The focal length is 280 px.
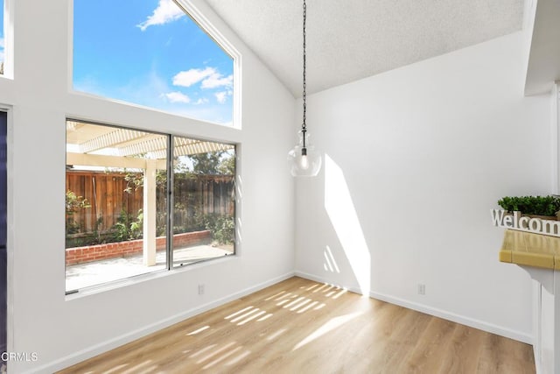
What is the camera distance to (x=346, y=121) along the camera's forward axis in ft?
13.2

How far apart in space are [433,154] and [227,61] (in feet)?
9.33

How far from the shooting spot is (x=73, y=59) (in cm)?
244

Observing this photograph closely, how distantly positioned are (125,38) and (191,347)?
3.06 m

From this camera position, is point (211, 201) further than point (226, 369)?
Yes

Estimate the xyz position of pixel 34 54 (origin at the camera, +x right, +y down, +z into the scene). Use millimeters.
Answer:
(-1892, -1018, 2180)

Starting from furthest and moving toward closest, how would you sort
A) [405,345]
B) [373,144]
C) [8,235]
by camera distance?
[373,144], [405,345], [8,235]

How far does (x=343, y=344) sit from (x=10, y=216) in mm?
2974

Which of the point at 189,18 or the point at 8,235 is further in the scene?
the point at 189,18

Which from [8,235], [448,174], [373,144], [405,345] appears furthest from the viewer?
[373,144]

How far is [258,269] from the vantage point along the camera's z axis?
13.4ft

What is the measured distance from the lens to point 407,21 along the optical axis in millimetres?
2951

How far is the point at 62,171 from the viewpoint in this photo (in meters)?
2.35

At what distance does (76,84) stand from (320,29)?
2604 mm

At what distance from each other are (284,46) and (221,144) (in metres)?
1.52

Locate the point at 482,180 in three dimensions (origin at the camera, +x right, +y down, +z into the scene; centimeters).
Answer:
(210, -6, 293)

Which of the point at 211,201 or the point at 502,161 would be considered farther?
the point at 211,201

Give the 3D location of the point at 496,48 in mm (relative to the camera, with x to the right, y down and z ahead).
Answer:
(2190, -1398, 2859)

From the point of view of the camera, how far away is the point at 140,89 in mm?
2938

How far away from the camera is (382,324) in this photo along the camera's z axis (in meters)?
3.07

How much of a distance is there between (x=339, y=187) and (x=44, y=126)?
132 inches

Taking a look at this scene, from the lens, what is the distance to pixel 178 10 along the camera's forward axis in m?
3.27

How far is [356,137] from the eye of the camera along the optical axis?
3.91 m
